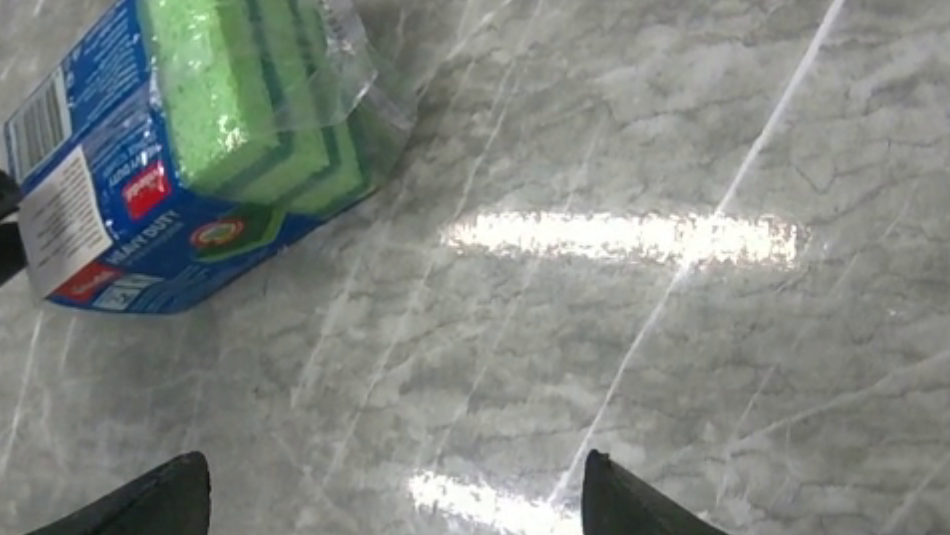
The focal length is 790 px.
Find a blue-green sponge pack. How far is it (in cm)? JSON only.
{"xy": [224, 112], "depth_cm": 22.1}
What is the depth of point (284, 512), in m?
0.30
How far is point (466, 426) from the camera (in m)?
0.25
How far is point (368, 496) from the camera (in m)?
0.28
